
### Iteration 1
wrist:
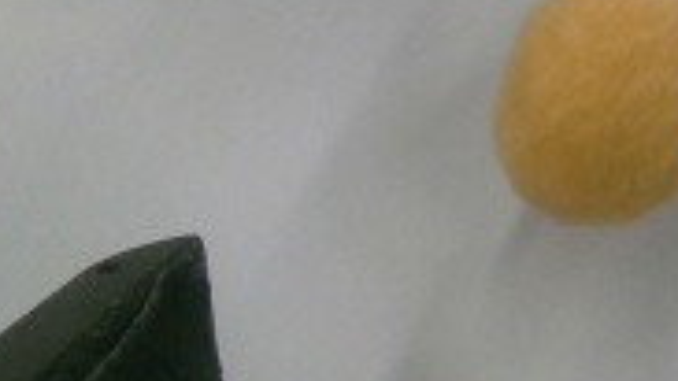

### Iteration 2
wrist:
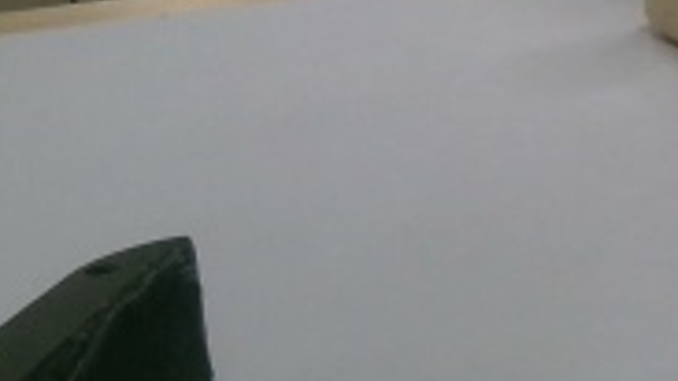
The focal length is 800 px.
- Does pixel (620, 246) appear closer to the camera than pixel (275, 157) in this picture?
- yes
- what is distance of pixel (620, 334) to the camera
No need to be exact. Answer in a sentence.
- The range from the camera to pixel (620, 334) is 220 mm.
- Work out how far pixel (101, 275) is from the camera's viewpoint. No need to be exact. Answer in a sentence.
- In camera coordinates, pixel (101, 275) has a depth of 87 mm.
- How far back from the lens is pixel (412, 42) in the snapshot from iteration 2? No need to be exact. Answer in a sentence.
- The estimated depth of pixel (412, 42) in the snapshot from iteration 2 from the camera is 395 mm.
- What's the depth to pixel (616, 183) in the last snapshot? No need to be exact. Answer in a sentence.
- Pixel (616, 183) in the last snapshot appears at a camera distance of 285 mm.
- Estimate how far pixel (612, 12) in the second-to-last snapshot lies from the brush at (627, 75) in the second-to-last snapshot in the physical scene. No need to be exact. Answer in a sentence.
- The vector from the brush at (627, 75) in the second-to-last snapshot to pixel (612, 12) in the second-to-last snapshot has a length of 11 mm.
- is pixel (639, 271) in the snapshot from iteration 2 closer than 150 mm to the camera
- no
